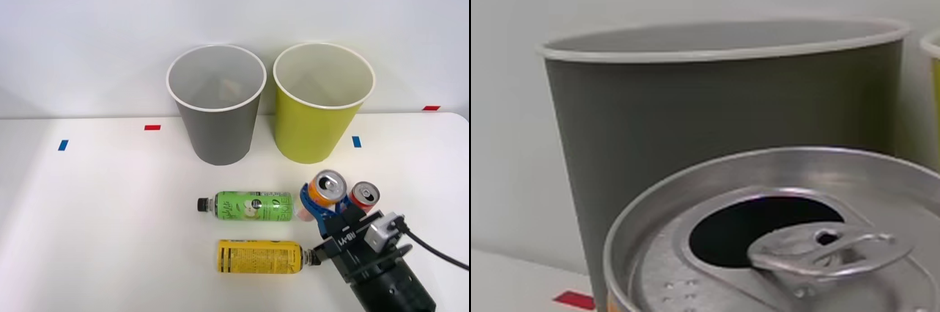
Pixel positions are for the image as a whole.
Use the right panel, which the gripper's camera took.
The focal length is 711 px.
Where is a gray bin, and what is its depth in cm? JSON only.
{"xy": [727, 130], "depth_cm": 31.5}
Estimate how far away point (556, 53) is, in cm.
34.0
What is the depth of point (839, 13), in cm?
46.9
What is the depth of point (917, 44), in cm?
44.2
